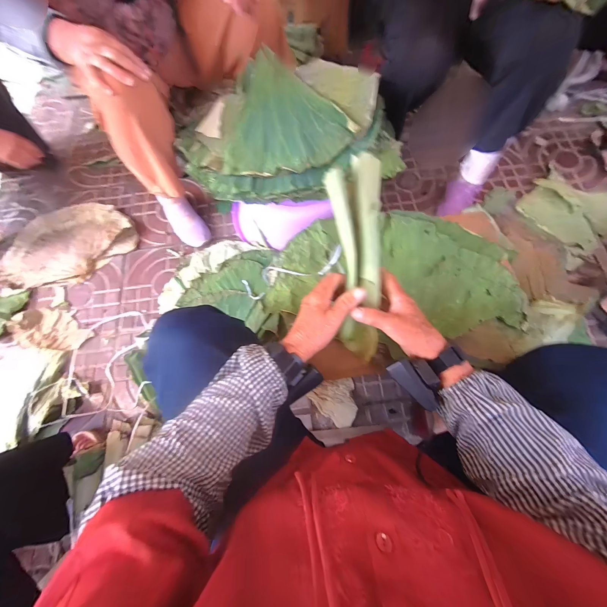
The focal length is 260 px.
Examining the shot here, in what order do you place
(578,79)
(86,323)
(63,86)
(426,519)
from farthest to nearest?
(63,86)
(578,79)
(86,323)
(426,519)

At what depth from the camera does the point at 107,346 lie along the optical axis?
2.778ft

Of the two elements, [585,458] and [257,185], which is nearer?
[585,458]

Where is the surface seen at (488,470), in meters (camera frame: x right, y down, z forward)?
(0.212, 0.191, 0.296)

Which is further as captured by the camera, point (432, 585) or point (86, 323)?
point (86, 323)

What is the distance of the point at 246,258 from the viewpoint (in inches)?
34.47

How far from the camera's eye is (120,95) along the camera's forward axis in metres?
0.56

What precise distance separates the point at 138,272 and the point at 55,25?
2.002 feet

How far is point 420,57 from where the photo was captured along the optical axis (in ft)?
2.03

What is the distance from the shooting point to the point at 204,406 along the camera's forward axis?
30.3cm

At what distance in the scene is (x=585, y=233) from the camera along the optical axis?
0.86 meters

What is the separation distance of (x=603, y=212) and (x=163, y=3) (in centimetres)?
157.0

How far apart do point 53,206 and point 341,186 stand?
131.0cm

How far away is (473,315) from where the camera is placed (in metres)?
0.52

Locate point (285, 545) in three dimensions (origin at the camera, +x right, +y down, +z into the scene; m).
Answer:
(-0.014, 0.190, 0.202)

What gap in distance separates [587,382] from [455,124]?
1038 millimetres

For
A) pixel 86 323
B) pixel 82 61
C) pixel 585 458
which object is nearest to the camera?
pixel 585 458

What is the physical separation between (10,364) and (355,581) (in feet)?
3.82

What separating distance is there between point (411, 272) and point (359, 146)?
0.39 metres

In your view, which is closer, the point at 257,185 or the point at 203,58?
the point at 257,185

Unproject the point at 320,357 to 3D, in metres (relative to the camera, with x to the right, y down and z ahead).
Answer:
(0.032, 0.105, 0.502)

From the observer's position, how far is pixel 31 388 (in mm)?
778

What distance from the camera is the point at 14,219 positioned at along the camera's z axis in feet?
3.31
